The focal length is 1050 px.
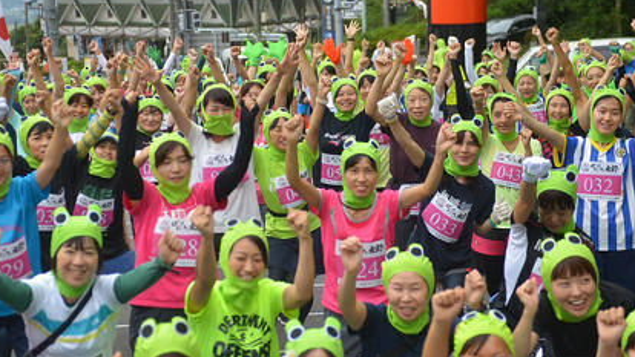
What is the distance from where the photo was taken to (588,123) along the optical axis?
8.38 metres

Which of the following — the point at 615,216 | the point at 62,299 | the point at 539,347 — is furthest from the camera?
the point at 615,216

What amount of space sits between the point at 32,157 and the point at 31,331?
2.84m

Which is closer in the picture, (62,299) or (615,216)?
(62,299)

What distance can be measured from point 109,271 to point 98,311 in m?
2.14

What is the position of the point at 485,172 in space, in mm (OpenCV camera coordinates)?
(1255, -46, 7834)

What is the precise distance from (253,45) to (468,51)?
6447 millimetres

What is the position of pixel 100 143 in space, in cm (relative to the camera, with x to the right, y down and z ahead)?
(-153, -25, 734)

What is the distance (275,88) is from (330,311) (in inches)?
129

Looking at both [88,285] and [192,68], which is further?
[192,68]

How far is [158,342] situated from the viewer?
13.3 feet

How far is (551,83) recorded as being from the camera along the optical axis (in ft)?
38.3

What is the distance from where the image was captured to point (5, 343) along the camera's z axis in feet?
20.1

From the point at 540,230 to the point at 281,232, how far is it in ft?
6.51

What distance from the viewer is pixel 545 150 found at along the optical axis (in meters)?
8.82

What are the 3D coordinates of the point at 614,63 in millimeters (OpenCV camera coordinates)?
(2714, -1052, 9579)

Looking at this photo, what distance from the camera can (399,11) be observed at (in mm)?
69079

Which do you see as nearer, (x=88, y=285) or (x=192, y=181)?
(x=88, y=285)

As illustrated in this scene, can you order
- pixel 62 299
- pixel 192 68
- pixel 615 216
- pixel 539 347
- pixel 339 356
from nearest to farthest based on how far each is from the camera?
pixel 339 356 → pixel 62 299 → pixel 539 347 → pixel 615 216 → pixel 192 68

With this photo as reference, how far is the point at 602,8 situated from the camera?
31.2 m

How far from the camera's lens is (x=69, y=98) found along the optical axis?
879 centimetres

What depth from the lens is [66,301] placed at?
4934mm

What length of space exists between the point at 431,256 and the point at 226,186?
143 centimetres
